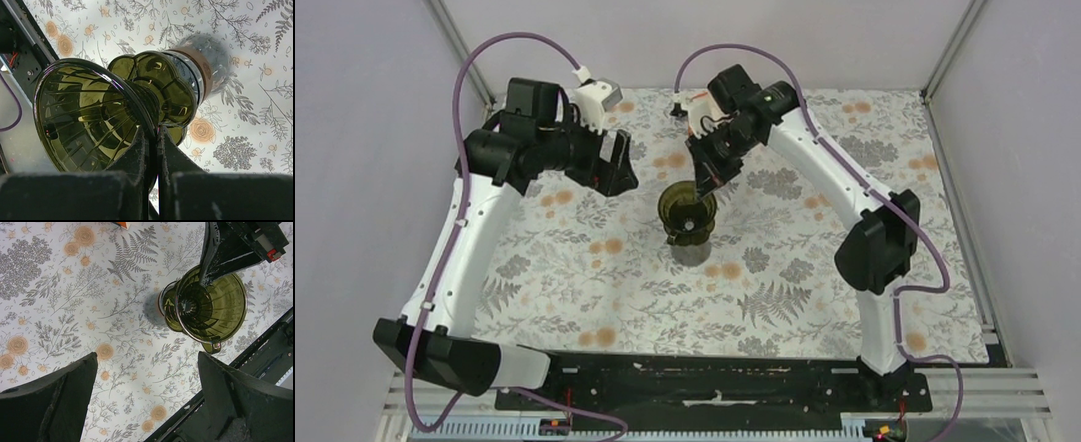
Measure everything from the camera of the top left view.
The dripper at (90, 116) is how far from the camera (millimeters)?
195 millimeters

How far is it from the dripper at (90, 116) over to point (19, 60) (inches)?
14.7 inches

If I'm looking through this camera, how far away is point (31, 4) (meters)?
0.420 meters

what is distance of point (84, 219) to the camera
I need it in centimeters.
3.1 centimeters

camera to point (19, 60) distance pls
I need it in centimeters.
47.6 centimeters

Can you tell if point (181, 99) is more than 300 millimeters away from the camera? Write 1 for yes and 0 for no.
0

